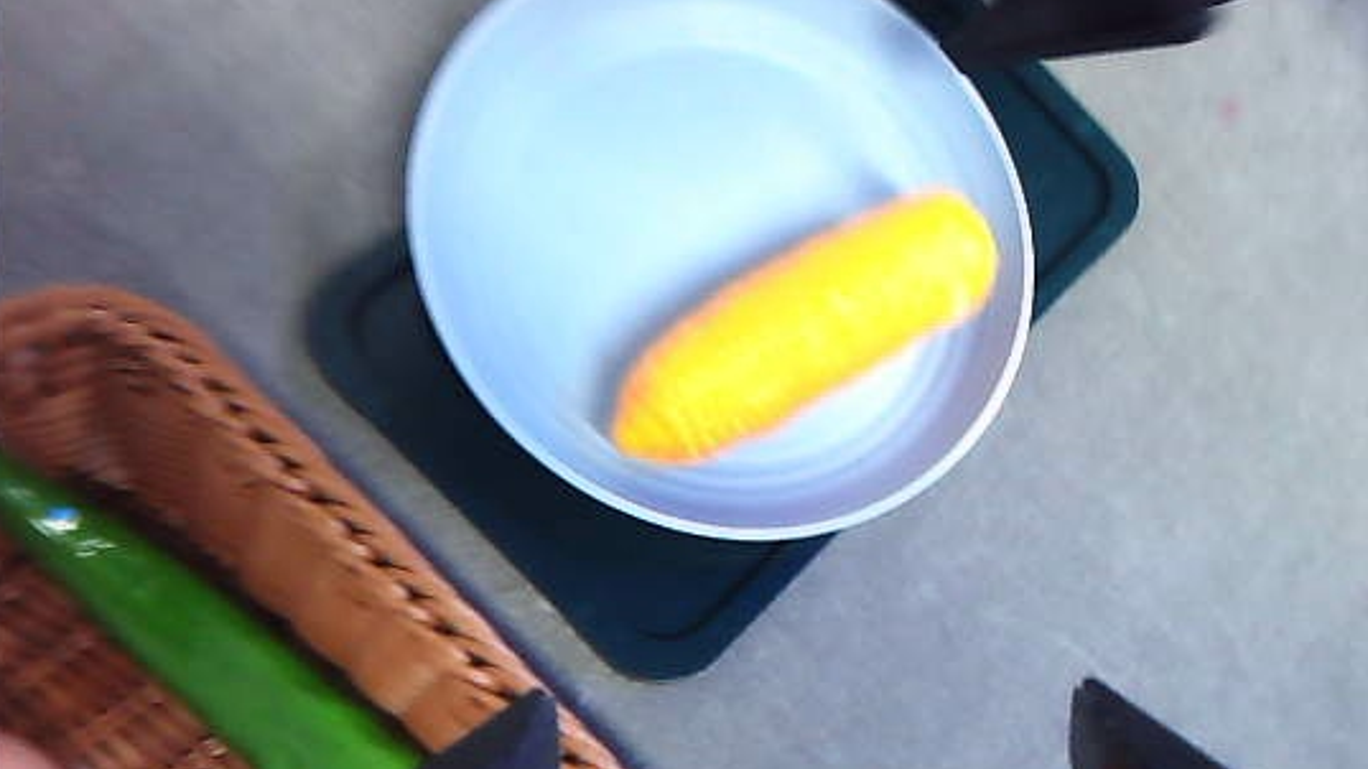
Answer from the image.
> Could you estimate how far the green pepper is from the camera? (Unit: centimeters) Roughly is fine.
29 cm
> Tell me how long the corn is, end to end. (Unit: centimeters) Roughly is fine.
15 cm
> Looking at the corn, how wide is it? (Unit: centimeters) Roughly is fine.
5 cm
